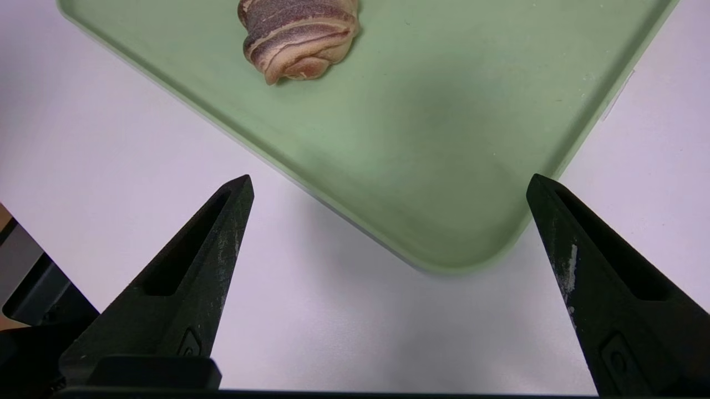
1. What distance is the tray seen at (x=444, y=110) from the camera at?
Its depth is about 0.196 meters.
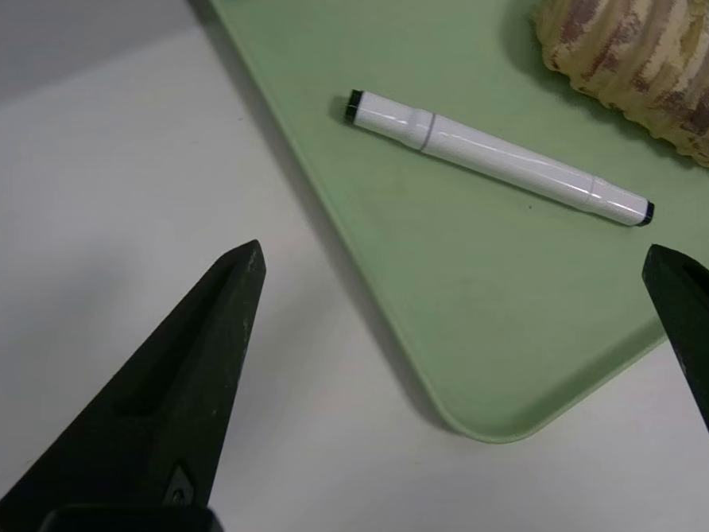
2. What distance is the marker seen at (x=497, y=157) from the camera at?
Its depth is about 0.225 meters.
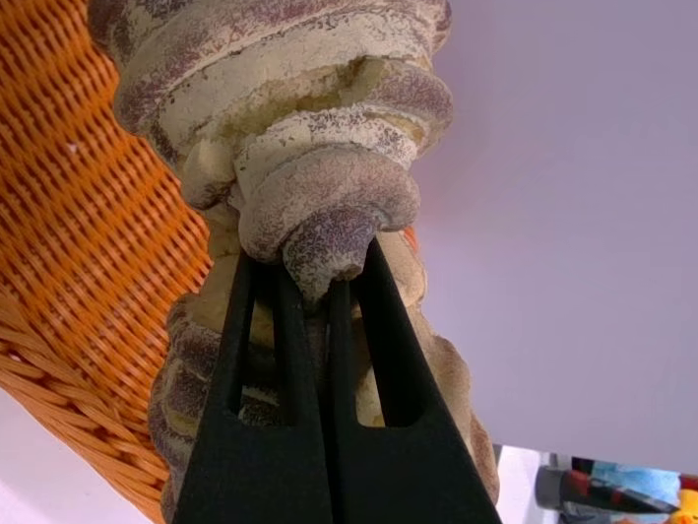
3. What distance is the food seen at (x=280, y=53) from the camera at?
Its depth is about 0.098 meters.
